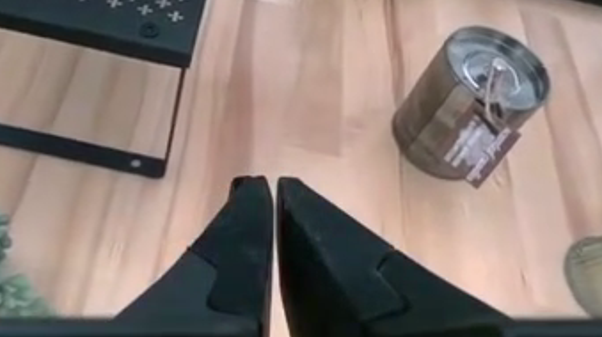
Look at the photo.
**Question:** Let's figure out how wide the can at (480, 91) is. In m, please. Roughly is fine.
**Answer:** 0.08 m

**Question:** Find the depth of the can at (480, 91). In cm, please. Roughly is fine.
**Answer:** 37 cm

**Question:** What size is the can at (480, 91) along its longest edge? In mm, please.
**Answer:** 112 mm

